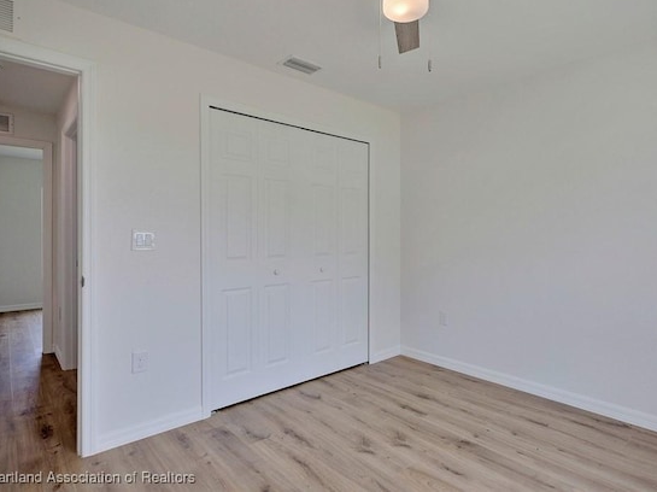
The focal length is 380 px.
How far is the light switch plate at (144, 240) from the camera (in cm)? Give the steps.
Edges: (131, 240), (155, 240)
Real size ≈ 14.5 cm
Apparent size = 155 - 131 = 24 px
Distance = focal length · real size / apparent size = 380 · 14.5 / 24 = 229.6 cm
